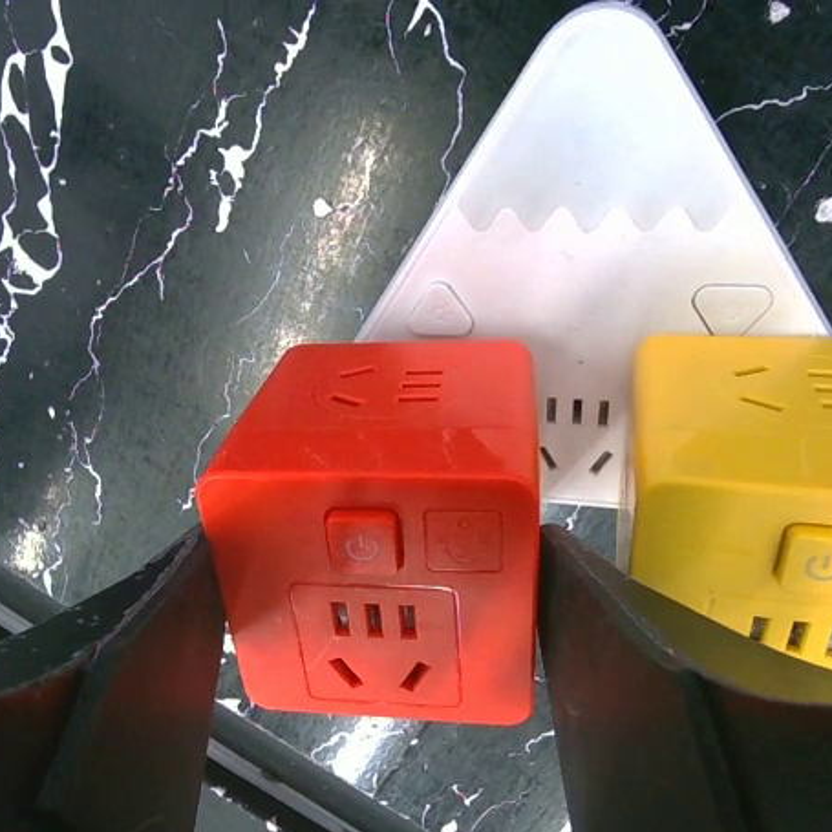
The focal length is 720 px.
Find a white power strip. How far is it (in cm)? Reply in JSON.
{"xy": [600, 224], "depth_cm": 15.7}
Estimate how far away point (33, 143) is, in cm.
23.4
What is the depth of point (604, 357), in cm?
16.8
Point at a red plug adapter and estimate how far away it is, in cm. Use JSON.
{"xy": [370, 492], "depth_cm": 12.0}
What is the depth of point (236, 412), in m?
0.24
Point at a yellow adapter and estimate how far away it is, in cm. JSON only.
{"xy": [800, 512], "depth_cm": 11.4}
